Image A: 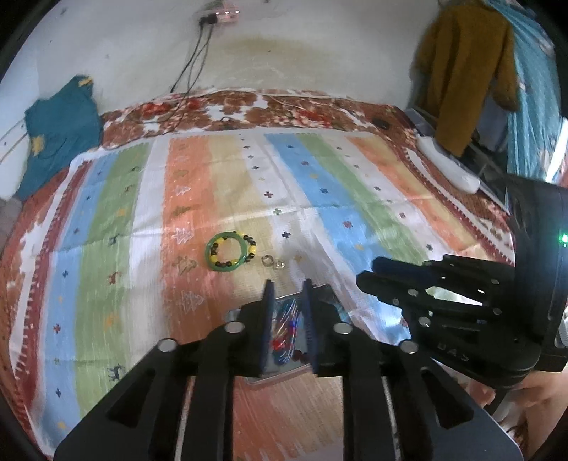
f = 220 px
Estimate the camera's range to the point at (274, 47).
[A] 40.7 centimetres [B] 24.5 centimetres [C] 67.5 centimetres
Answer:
[C]
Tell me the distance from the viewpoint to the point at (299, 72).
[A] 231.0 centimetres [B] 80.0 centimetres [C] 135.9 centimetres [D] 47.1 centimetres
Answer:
[B]
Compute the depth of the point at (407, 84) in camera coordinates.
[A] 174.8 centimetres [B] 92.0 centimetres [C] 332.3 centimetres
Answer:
[B]
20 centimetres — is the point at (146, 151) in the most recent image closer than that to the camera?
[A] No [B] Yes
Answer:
[A]
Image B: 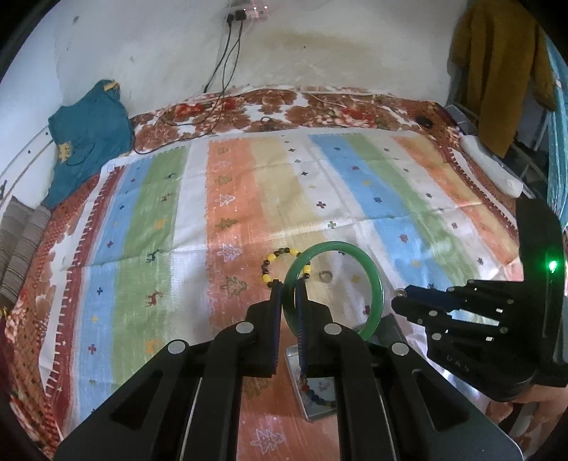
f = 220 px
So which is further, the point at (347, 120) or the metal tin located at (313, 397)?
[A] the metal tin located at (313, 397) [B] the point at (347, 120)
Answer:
[B]
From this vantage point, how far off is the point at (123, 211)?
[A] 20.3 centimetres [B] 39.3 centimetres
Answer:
[B]
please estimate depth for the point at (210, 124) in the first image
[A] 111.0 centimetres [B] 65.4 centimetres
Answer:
[B]
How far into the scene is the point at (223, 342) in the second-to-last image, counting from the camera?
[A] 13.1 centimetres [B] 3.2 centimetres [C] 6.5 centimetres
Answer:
[C]
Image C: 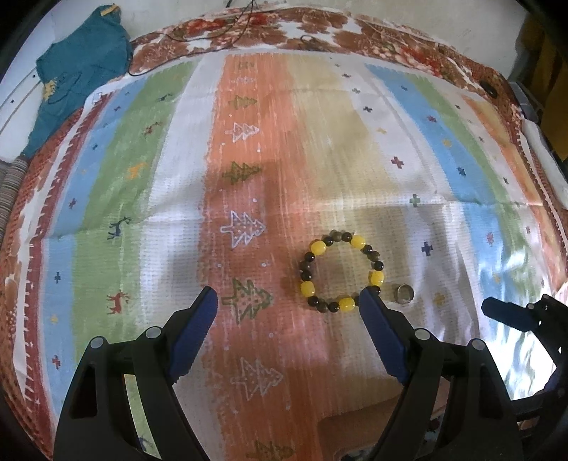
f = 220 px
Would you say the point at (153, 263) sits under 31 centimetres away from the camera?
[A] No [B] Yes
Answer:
[B]
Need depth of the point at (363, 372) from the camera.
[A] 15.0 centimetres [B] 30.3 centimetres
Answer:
[A]
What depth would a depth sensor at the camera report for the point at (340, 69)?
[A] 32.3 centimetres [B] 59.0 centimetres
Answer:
[A]
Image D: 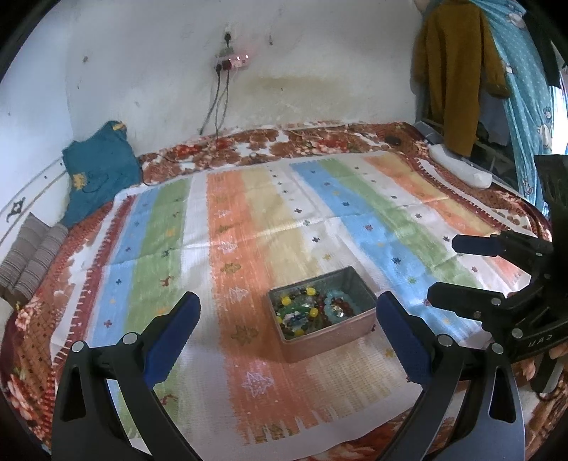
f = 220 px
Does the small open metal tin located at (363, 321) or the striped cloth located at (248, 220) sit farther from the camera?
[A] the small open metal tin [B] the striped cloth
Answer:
[B]
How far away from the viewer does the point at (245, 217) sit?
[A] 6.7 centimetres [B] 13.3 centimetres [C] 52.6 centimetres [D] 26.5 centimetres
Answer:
[C]
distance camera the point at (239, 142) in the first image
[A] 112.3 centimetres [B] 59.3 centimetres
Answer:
[B]
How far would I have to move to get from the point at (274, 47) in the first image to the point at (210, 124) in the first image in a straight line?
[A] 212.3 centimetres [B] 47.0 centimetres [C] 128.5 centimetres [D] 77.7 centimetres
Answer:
[B]
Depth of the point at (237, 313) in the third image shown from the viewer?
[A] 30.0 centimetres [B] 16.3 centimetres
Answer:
[B]
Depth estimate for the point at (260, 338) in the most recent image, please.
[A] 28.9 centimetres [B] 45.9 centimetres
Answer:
[A]
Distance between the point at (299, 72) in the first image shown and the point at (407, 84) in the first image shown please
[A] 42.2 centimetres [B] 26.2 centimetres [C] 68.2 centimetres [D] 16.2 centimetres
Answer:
[C]
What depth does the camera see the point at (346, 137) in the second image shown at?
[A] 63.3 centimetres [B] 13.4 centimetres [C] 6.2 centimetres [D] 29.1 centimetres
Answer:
[A]
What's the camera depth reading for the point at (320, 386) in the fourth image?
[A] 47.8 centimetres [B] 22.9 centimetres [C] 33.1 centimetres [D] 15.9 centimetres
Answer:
[B]
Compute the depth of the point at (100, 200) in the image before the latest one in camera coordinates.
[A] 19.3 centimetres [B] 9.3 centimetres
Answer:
[A]
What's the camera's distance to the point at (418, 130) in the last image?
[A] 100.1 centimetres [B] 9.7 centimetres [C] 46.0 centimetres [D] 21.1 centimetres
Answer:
[A]
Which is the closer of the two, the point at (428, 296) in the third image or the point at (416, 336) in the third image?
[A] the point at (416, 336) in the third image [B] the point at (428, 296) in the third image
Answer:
[A]
